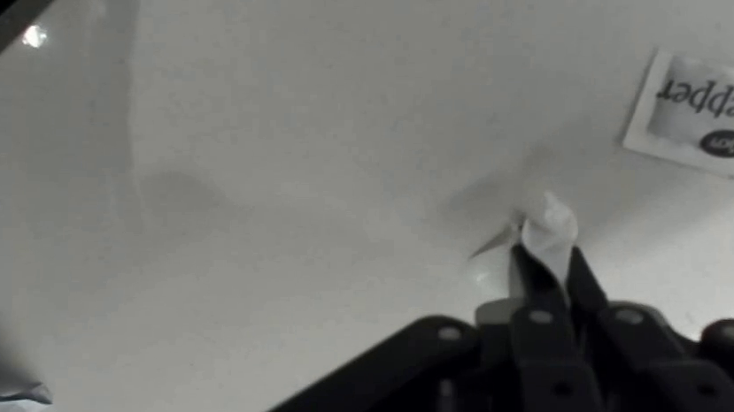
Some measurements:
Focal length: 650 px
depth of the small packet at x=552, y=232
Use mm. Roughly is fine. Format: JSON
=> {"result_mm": 170}
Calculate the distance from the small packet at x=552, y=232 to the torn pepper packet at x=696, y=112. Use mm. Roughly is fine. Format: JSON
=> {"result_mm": 47}
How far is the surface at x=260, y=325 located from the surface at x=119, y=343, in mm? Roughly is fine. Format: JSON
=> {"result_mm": 51}
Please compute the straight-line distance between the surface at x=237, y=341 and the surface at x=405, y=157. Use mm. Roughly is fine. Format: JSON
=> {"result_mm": 82}
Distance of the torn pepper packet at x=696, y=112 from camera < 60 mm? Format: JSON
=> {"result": false}
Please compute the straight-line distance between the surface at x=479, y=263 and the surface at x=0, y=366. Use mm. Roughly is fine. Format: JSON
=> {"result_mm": 172}
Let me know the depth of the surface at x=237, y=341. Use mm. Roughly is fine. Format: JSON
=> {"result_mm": 209}
